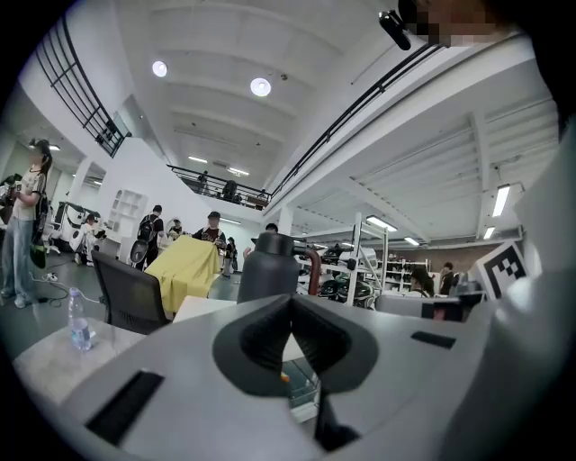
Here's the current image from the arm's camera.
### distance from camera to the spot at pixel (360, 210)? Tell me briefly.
Estimated at 3.41 metres.

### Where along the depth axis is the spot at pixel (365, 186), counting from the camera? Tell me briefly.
Depth: 2.38 metres.

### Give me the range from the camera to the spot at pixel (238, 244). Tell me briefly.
Approximately 5.58 metres.

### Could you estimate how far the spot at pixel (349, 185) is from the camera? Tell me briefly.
Looks like 2.23 metres.

